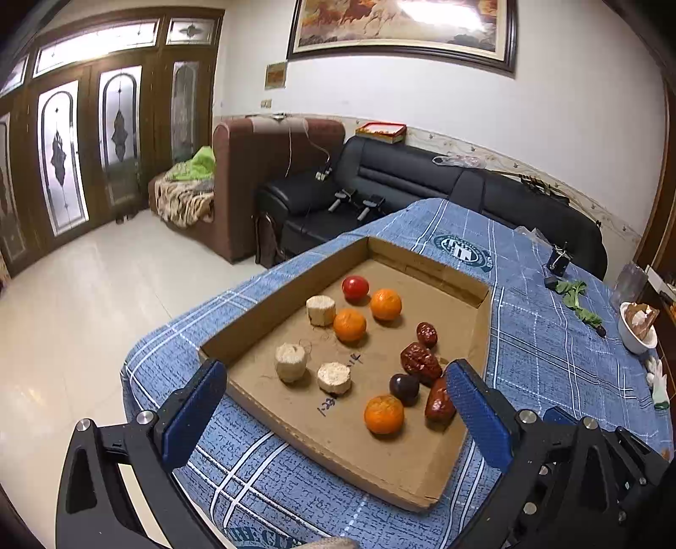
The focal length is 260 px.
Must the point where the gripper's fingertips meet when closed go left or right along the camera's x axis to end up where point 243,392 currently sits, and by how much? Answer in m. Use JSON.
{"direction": "left", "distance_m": 0.062}

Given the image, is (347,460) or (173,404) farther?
(347,460)

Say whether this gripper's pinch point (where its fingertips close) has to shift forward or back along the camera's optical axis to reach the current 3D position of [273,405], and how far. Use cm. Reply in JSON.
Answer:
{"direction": "forward", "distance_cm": 6.0}

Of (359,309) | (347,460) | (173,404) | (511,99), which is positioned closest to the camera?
(173,404)

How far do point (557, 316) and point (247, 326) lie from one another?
1.641 feet

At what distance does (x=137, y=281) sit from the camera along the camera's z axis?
1.403 metres

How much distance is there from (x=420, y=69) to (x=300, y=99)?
1.101 m

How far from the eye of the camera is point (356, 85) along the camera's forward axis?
1547mm

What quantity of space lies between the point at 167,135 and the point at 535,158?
3510 millimetres

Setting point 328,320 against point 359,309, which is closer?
point 328,320

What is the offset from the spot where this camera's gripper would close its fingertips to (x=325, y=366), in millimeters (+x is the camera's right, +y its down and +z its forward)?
(-9, 34, 79)

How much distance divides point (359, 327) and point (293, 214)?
122.6 cm

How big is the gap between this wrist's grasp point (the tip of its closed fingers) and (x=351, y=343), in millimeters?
129

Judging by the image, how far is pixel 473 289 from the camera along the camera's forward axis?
33.2 cm

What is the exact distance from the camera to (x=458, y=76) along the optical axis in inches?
44.50

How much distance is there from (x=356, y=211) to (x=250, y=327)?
1.351 m

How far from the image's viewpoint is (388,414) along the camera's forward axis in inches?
6.62

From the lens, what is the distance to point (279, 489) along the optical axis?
5.01 inches

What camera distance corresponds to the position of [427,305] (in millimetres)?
328

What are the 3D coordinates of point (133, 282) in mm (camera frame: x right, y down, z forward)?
(-1401, -15, 1390)

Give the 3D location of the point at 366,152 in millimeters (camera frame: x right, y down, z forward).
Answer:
(196, -856, 1527)

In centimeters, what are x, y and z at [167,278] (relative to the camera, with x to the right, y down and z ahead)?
(-111.5, -3.7, 145.9)

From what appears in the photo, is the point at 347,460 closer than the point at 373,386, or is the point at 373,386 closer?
the point at 347,460

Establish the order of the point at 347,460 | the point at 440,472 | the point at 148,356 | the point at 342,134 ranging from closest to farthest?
the point at 440,472 → the point at 347,460 → the point at 148,356 → the point at 342,134

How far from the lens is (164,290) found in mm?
1375

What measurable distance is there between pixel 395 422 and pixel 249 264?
164.7cm

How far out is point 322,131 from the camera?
1576 mm
